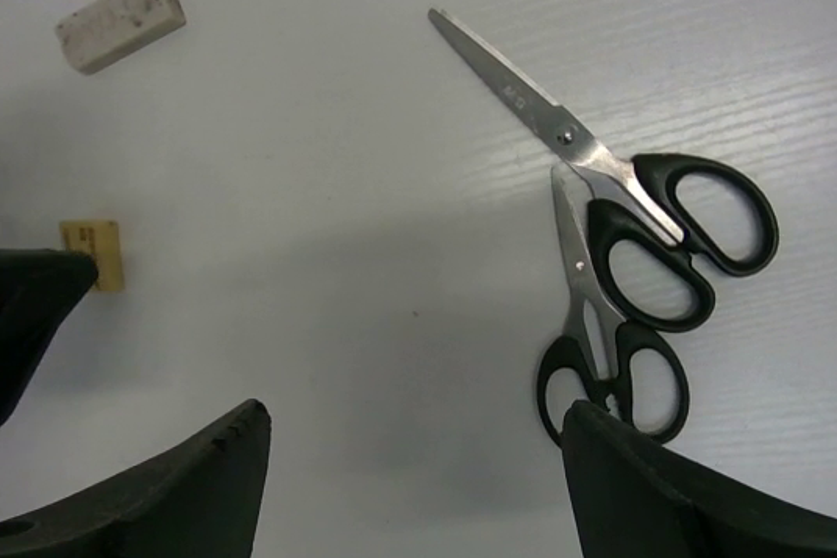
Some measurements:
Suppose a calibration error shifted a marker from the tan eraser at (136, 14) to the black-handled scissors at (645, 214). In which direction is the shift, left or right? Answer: Right.
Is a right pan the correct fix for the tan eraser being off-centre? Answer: No.
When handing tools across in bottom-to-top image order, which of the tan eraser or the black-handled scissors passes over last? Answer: The tan eraser.
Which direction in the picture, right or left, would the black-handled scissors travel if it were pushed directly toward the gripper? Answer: Left.
